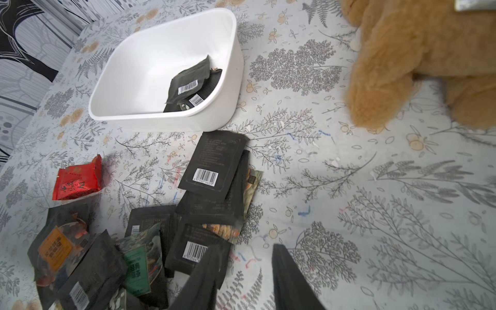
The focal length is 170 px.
When listing objects in order starting from the image's right edge, does the barcode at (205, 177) come after or before the gripper?
after

If only the barcode can be moved, which way, right or left, should it go in the camera image to line up with the gripper?
right

To remove the red tea bag at (78, 182) from the shot by discarding one half, left or right, which half goes?
left

